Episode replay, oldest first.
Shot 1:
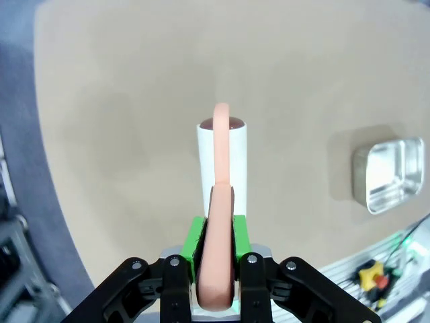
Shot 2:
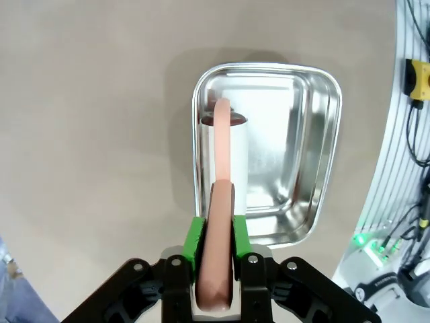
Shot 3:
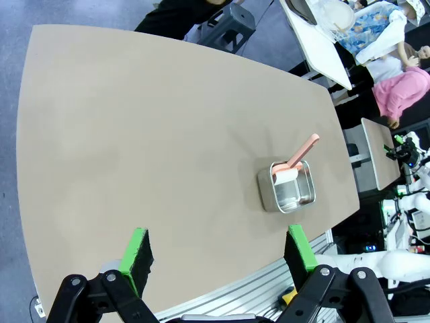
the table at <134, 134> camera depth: 17.5 in
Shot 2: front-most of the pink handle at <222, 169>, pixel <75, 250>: the pink handle at <222, 169>
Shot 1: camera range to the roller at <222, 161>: 7.3 in
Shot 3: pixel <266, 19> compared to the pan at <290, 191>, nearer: the pan at <290, 191>
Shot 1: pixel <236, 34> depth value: 13.6 in
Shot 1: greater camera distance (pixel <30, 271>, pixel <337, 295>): pixel <30, 271>
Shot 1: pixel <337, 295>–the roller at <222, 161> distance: 5.0 in
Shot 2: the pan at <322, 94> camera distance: 8.1 in
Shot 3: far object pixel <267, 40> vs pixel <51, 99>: pixel <267, 40>
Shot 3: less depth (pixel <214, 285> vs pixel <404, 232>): pixel <214, 285>
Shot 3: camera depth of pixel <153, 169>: 17.8 in
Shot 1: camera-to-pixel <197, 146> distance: 14.4 in
